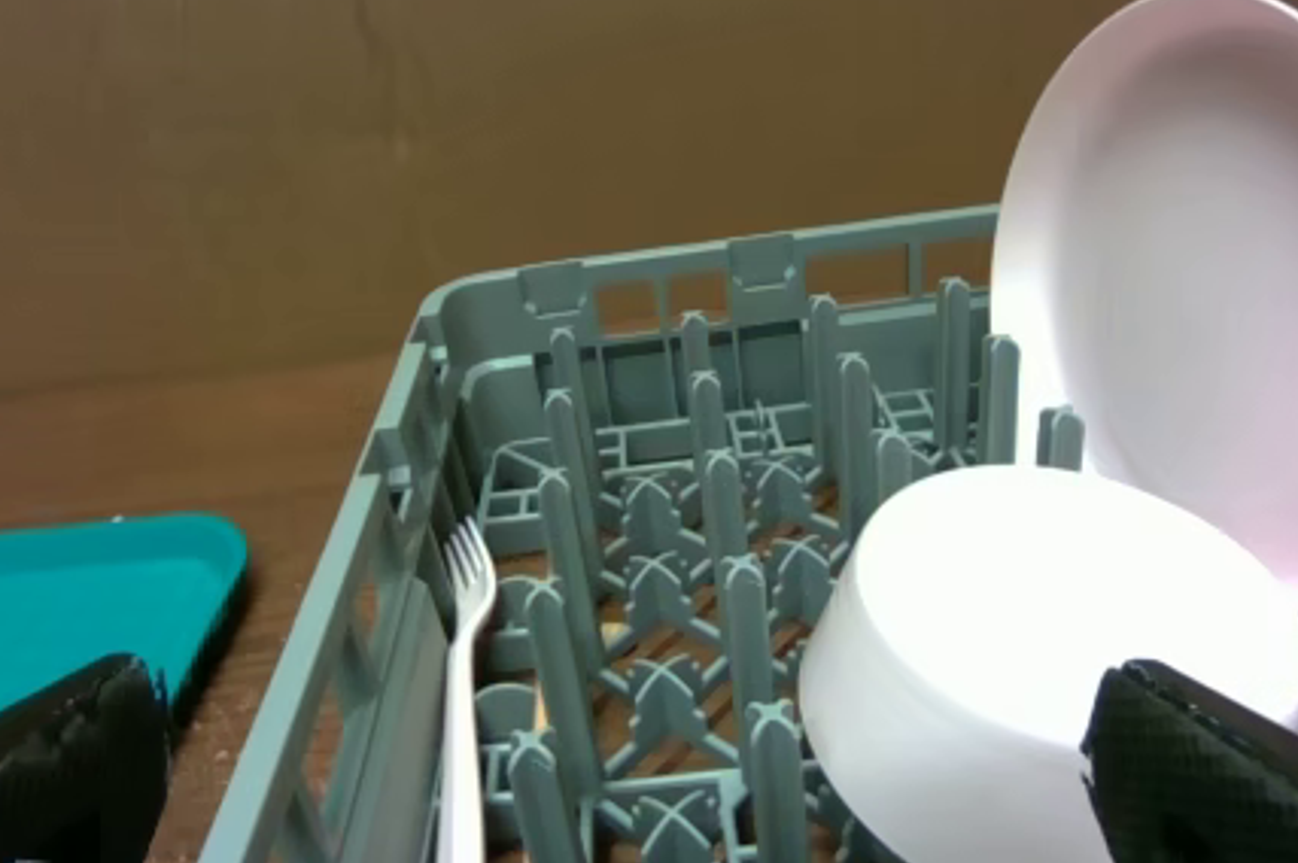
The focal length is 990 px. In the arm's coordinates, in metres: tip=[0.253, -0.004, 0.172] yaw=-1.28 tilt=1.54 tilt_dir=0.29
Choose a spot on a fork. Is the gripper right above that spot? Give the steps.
Fork: at (460, 721)
Spot straight below the gripper: below the image
Error right in the image ≈ -0.071 m
Error up in the image ≈ 0.147 m
Image right, in the arm's axes = (cos(yaw), sin(yaw)) = (cos(-1.28), sin(-1.28)) = (0.287, -0.958)
Image up, in the arm's axes = (-sin(yaw), cos(yaw)) = (0.958, 0.287)
Move = error right · image right + error up · image up = -0.071 · (0.287, -0.958) + 0.147 · (0.958, 0.287) = (0.120, 0.110) m
Goal = tip + move = (0.253, -0.004) + (0.120, 0.110) = (0.373, 0.106) m
Distance to move = √(0.120² + 0.110²) = 0.163 m
Lined up (within 0.02 m)? 0.163 ≥ 0.02, so no
